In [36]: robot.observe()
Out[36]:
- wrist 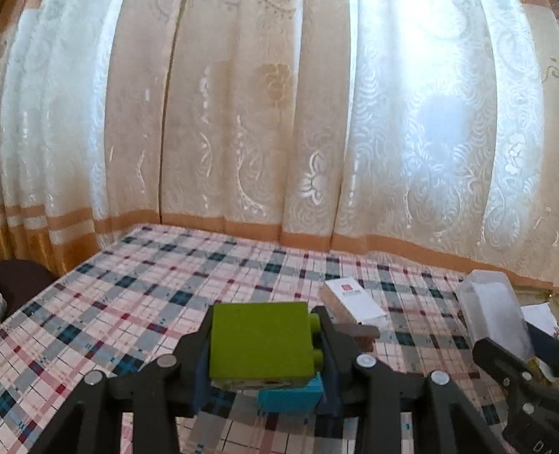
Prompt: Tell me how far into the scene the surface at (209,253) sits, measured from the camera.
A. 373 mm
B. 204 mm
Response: A.

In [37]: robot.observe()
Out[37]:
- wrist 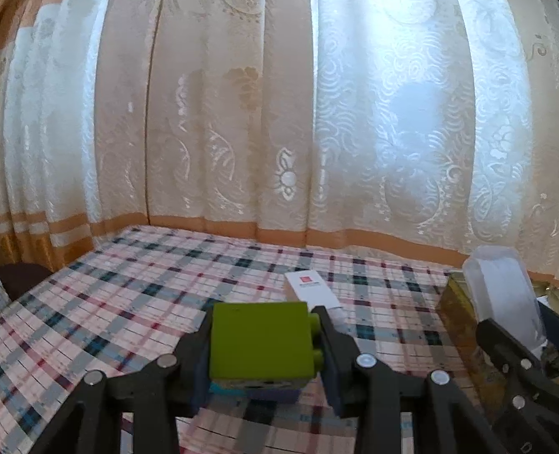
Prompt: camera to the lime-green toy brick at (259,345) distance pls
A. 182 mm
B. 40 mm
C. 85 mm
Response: C.

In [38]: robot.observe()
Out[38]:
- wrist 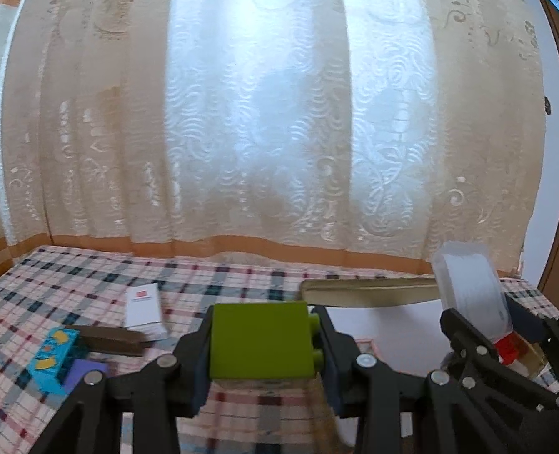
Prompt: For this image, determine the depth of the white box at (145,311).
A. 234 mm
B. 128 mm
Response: A.

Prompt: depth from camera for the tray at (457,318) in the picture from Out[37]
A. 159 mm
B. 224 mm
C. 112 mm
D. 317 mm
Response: B.

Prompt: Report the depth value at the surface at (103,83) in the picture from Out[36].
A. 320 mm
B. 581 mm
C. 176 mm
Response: A.

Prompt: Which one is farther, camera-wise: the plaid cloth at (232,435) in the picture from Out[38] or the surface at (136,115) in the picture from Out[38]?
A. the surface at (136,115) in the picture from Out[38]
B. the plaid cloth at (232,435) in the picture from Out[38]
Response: A.

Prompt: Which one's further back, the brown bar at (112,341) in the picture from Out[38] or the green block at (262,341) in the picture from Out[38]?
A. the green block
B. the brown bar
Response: B.

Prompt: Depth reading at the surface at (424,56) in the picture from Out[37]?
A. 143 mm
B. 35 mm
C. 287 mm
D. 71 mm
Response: C.

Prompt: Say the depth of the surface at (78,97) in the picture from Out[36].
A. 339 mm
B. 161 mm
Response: A.

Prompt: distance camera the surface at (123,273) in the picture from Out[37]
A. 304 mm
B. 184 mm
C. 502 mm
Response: A.

